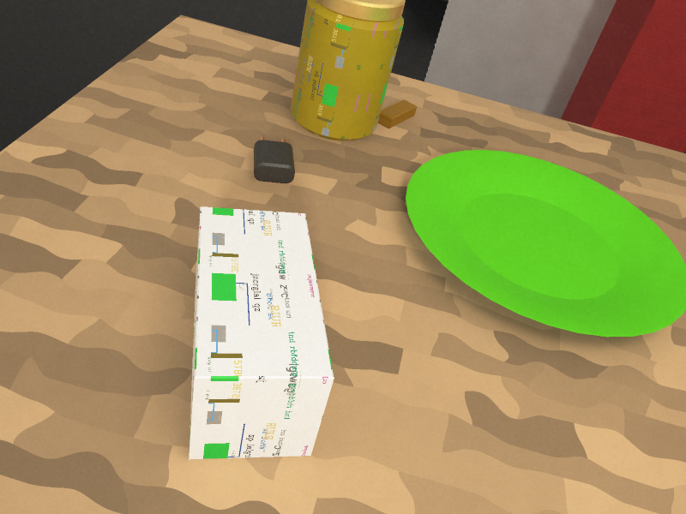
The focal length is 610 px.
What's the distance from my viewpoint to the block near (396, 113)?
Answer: 63.2 cm
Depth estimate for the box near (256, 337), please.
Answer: 29.5 cm
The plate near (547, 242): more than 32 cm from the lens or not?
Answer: yep
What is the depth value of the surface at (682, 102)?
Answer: 158.7 cm
